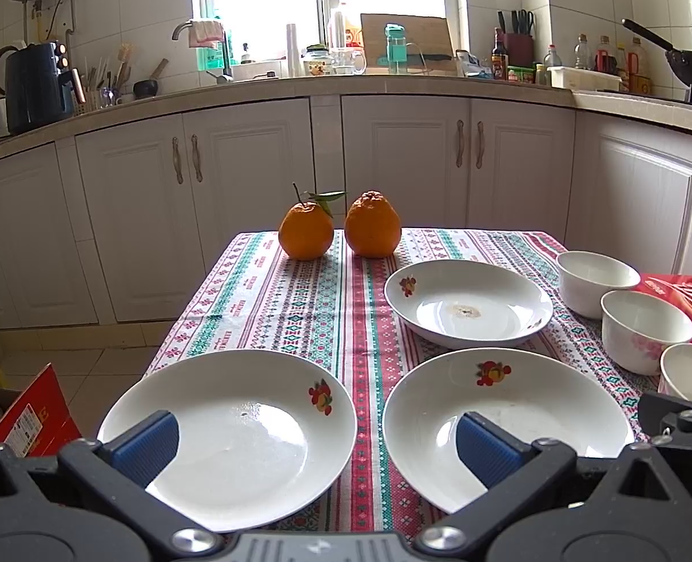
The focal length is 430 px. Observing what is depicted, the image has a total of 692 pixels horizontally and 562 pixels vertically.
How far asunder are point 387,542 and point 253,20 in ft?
6.147

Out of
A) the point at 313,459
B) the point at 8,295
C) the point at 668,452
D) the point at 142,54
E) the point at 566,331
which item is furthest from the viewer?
the point at 142,54

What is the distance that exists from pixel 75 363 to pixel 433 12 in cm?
200.0

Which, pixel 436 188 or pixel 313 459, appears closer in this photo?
pixel 313 459

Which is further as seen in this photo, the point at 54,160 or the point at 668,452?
the point at 54,160

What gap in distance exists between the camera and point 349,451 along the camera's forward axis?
0.795ft

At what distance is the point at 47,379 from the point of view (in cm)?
69.5

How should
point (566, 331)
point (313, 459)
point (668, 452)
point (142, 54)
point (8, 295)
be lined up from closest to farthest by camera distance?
point (668, 452), point (313, 459), point (566, 331), point (8, 295), point (142, 54)

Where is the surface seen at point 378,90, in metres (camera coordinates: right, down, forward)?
(0.096, -0.530, 1.101)

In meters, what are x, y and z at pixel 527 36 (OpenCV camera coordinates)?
(0.734, -0.990, 1.396)

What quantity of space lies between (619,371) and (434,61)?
4.756 ft

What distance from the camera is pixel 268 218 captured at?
1261 millimetres

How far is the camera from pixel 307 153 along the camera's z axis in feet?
3.901

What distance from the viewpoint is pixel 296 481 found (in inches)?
10.00

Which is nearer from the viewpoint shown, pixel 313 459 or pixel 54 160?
pixel 313 459

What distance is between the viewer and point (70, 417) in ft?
2.508

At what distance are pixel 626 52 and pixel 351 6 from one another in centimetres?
111.8

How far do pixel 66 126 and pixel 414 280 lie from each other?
119.5cm

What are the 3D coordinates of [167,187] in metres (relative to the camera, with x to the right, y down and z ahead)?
(-0.533, -0.290, 1.191)

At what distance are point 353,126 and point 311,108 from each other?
5.11 inches

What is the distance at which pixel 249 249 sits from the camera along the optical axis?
657 millimetres

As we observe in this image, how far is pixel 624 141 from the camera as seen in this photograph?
93.8 cm

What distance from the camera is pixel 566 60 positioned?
1.281m
